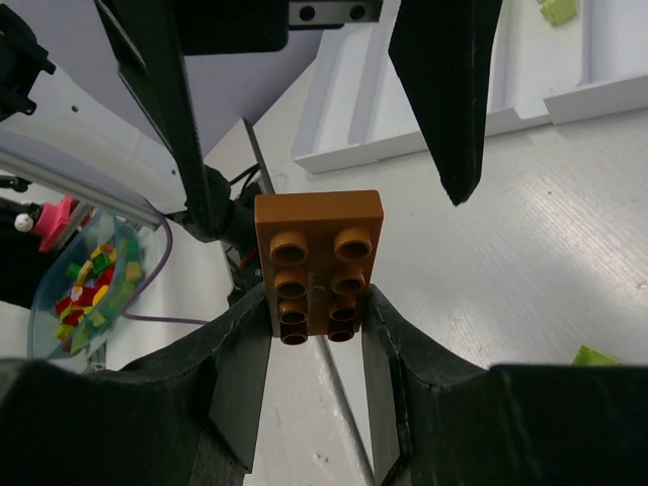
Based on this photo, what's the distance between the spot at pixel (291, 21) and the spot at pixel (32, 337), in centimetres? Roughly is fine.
I get 104 centimetres.

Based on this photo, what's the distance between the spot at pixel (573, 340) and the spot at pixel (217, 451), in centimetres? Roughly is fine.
I get 31 centimetres.

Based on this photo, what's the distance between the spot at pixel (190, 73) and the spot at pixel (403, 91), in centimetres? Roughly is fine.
I get 40 centimetres.

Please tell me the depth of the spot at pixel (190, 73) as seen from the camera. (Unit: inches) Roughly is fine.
Roughly 28 inches from the viewpoint.

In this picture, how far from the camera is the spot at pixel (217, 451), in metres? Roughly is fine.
Estimated at 0.08 metres.

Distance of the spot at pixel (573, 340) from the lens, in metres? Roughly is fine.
0.31 metres or so.

